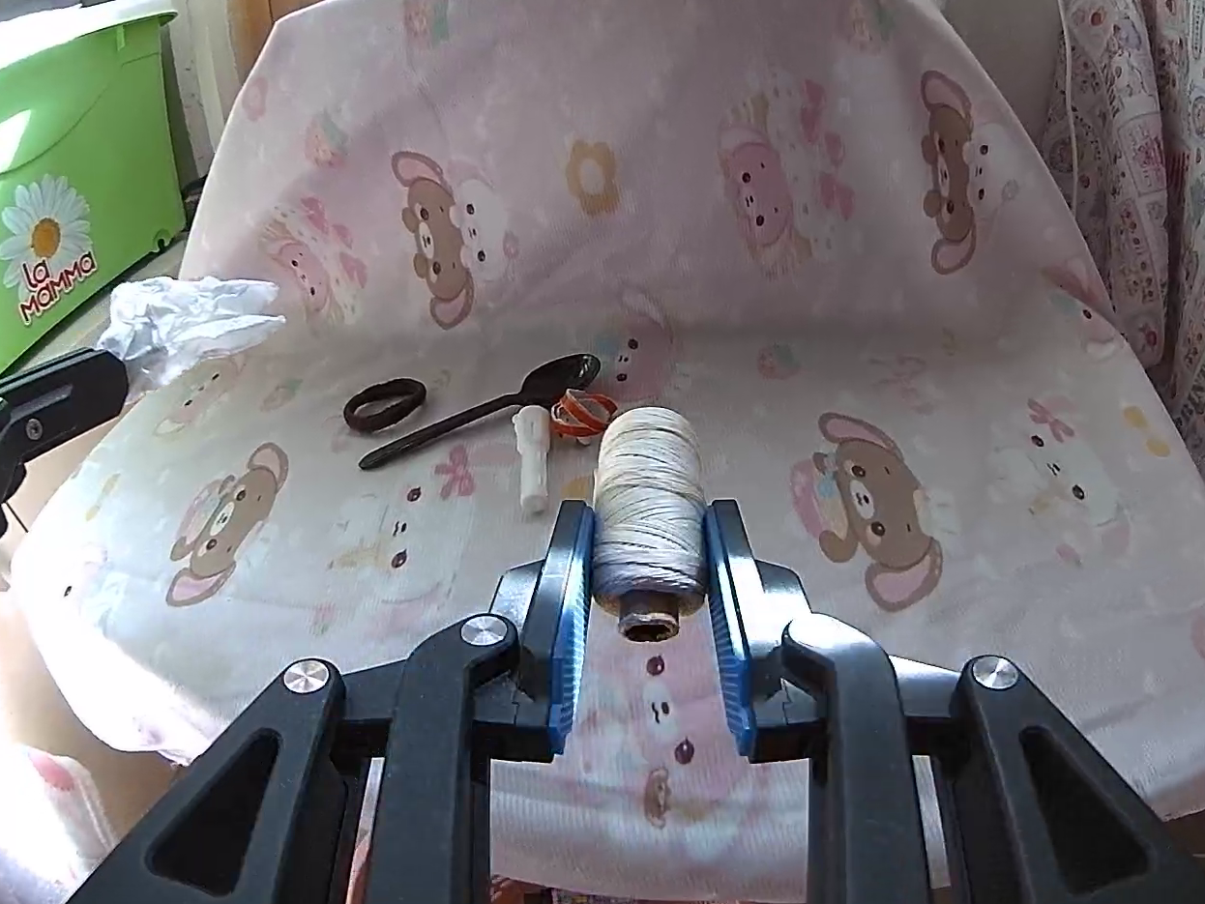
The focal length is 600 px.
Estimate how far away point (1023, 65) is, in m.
0.37
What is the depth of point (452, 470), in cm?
23.4
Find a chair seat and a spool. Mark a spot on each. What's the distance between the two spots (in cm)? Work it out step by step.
Chair seat: at (843, 390), depth ≈ 26.6 cm
Spool: at (650, 515), depth ≈ 11.3 cm
Offset across the image ≈ 9.2 cm
Depth offset = 26.6 - 11.3 = 15.3 cm
Straight-line distance = √(offset across the image² + depth offset²) = √(9.2² + 15.3²) = 17.9 cm
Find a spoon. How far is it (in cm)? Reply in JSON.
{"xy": [495, 404], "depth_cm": 25.7}
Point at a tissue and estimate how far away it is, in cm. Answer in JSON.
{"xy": [186, 322], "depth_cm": 13.6}
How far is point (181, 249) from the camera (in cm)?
47.4
